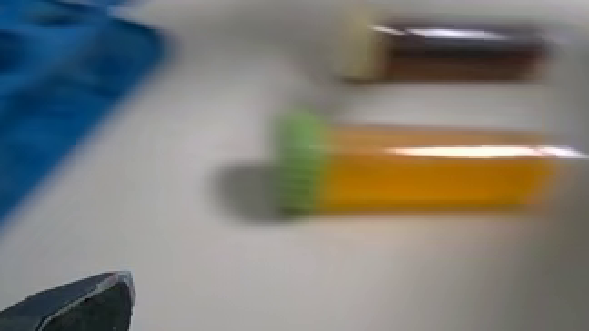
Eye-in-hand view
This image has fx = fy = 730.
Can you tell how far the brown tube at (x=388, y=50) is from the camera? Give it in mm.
Approximately 315 mm

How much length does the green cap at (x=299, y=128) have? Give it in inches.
Approximately 1.4 in

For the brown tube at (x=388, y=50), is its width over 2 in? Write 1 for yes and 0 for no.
0

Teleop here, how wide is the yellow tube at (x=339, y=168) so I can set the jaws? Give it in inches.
Approximately 1.1 in

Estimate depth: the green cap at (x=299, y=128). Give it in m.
Approximately 0.241 m

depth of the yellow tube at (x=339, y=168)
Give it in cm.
Approximately 24.2 cm

